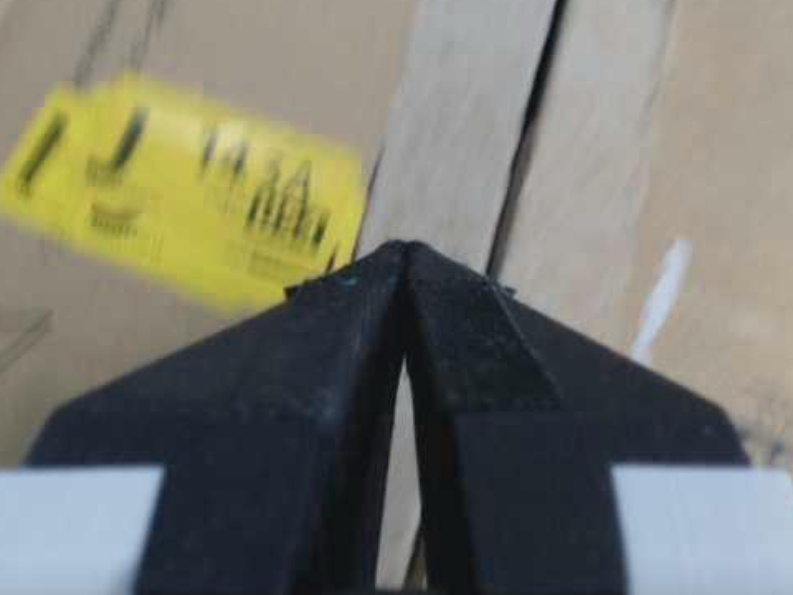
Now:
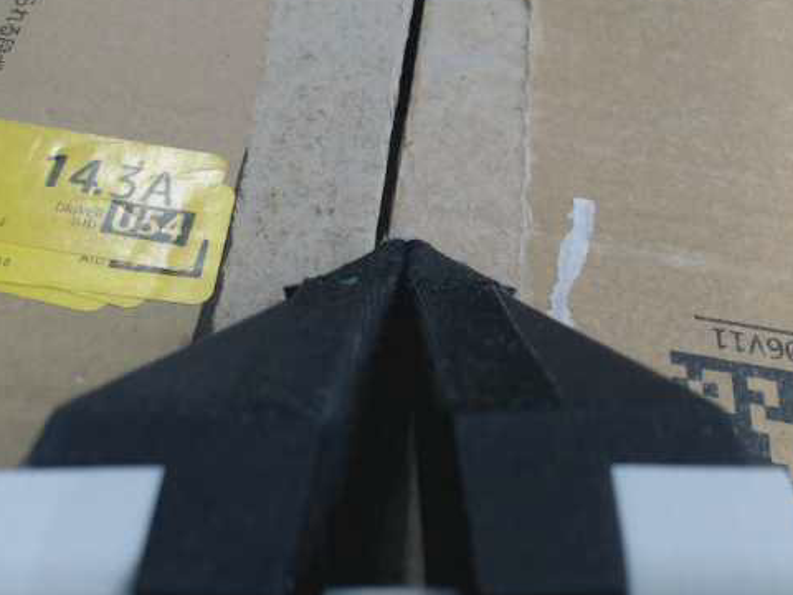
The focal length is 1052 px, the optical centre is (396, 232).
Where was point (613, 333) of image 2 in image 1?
hidden
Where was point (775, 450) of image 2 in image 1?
out of view
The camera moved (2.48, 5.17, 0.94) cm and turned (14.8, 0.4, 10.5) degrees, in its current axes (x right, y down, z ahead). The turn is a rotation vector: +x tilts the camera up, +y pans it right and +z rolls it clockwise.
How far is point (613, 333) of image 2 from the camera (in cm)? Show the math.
Same point in image 1: hidden, so can't triangulate
Depth by eye ~ 17.8 cm
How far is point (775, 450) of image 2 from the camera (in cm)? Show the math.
Same point in image 1: out of view, so can't triangulate
Depth by eye ~ 17.2 cm
